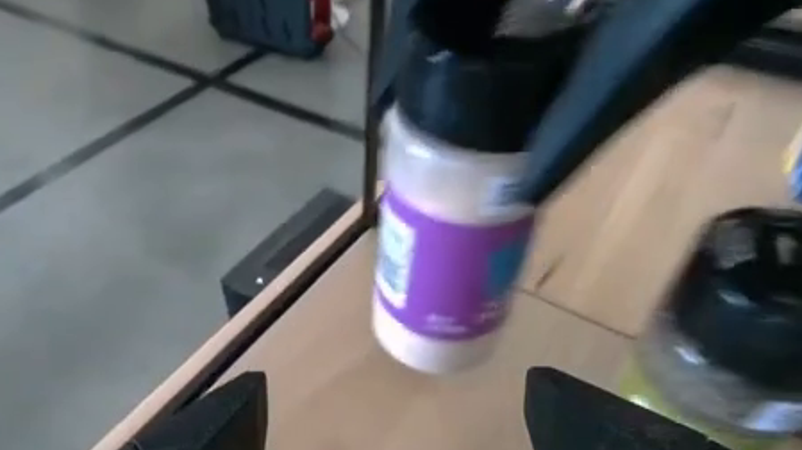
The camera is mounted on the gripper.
Q: Left or right: which way must the jaws travel to line up with the black cap near (781, 316)?
A: right
Q: Give the up/down error between the gripper's forward axis and the black cap near (781, 316), measured in the wrist camera view. In centimeters, please. Positive means down.
A: -0.8
Q: What is the remaining forward travel for the fingers to reach the black cap near (781, 316)? In centimeters, please.
A: 1.8
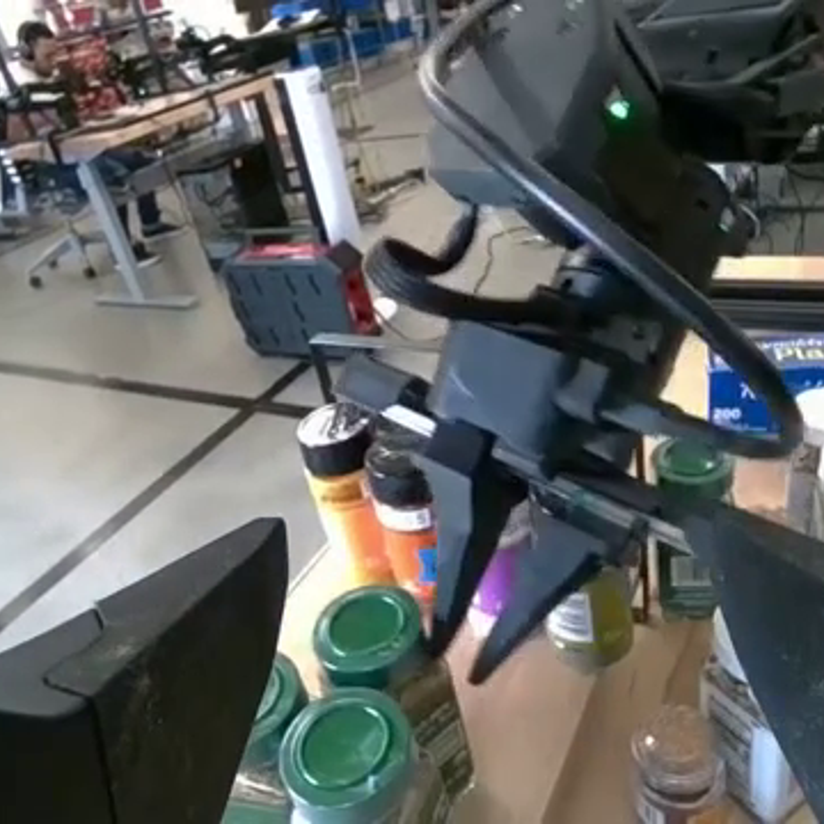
Q: Left or right: which way must the jaws travel to line up with the green cap near (351, 735)?
A: left
Q: Give the up/down error between the gripper's forward axis and the green-capped spice jar near (369, 621), measured in the wrist camera view. In centimeters, please. Use signs: + is down.
A: +11.8
Q: What is the remaining forward travel for the fingers to reach the green cap near (351, 735)? In centimeters, please.
A: 9.8
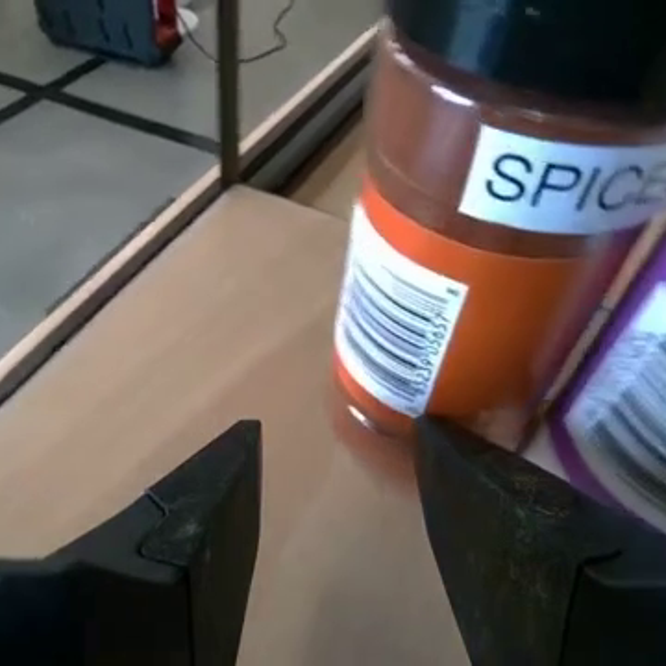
Q: Left or right: which way must the jaws travel to line up with the black cap near (629, 52)?
A: right
Q: Give the up/down error between the gripper's forward axis and the black cap near (629, 52), measured in the wrist camera view. In centimeters, please. Count down as positive.
A: -6.2
